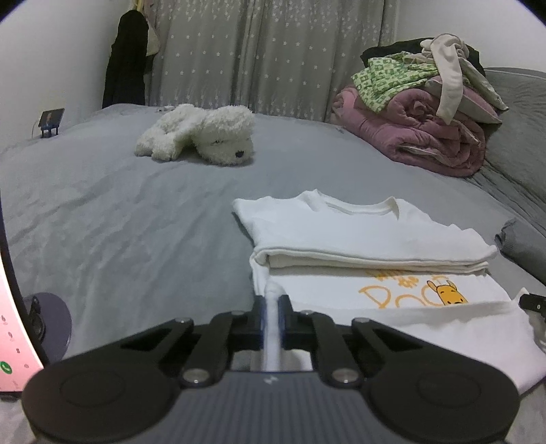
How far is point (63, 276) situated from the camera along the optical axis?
0.177 m

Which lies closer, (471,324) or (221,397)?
(221,397)

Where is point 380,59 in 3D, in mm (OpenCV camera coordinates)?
(521, -863, 912)

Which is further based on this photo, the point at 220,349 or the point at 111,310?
the point at 111,310

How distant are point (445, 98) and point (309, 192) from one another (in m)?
0.748

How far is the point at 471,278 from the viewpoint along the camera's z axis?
256 mm

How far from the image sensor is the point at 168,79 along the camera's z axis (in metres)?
1.910

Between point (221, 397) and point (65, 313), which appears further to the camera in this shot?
point (65, 313)

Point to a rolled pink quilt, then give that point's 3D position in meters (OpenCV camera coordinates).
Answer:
[420, 137], at (0.543, -0.375, 0.759)

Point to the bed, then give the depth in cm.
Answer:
(118, 211), 28.1 cm

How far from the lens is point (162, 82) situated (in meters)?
1.922

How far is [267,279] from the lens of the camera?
213mm

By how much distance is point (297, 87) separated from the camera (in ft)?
6.635

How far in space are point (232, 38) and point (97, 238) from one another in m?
2.332

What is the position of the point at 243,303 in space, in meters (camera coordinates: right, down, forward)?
(-0.022, 0.050, 0.196)

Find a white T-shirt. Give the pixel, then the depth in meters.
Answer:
(358, 232), 0.291 meters

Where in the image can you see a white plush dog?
(201, 135)

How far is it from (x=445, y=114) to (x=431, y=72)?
198 millimetres

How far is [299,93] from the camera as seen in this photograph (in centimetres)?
205.2

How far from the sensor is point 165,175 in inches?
15.43

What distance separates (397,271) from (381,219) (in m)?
0.118
